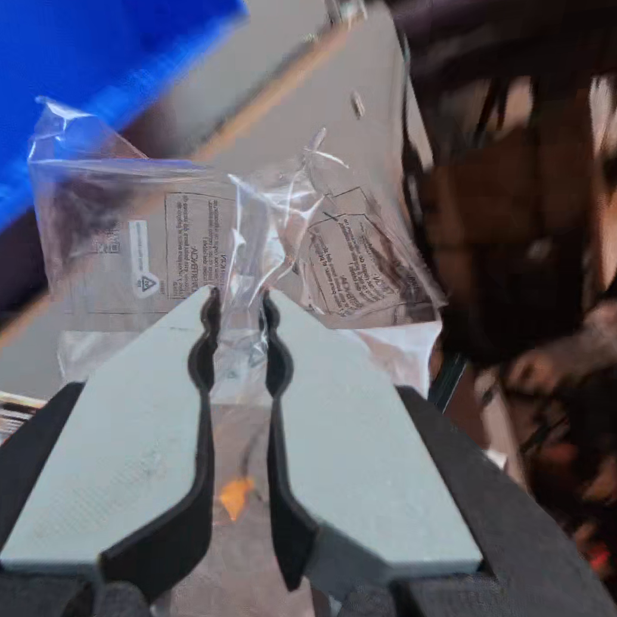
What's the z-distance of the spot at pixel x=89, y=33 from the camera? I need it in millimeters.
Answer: approx. 371 millimeters
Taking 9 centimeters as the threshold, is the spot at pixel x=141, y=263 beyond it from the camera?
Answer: yes
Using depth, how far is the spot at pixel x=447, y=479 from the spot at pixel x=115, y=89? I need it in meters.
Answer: approx. 0.367 meters
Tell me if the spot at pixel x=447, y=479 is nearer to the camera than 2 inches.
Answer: no
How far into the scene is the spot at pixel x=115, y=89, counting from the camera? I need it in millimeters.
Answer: approx. 346 millimeters
